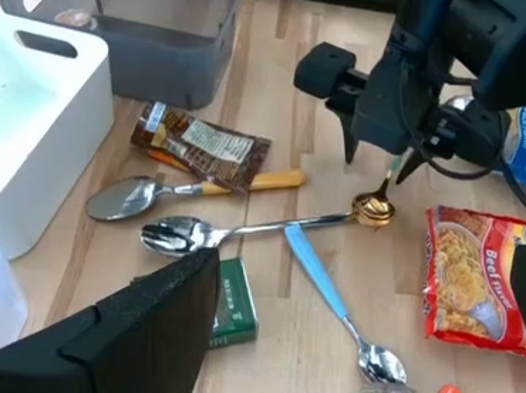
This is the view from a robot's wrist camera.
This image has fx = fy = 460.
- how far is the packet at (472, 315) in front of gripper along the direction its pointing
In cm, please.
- About 19.7 cm, forward only.
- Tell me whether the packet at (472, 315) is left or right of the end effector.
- Right for the packet at (472, 315).
